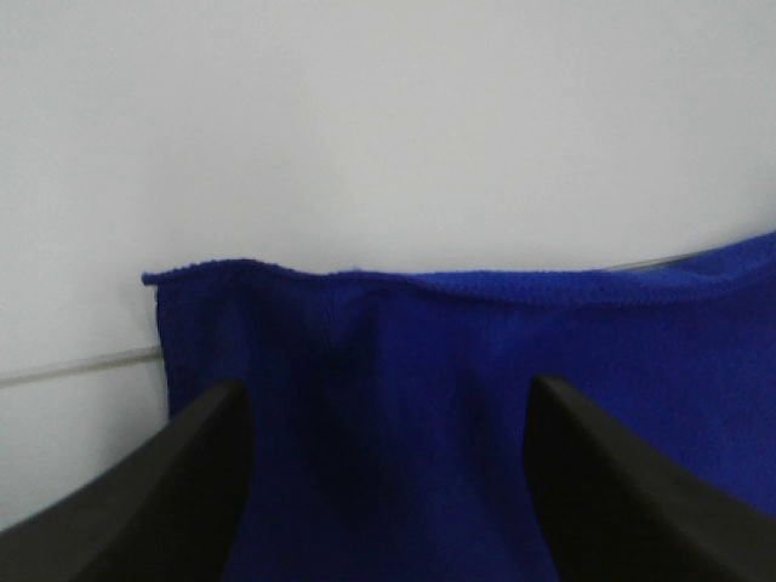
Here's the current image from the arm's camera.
### What is the Euclidean distance from the gripper fingertips to the blue towel at pixel (389, 378)? No need to be exact.
51 mm

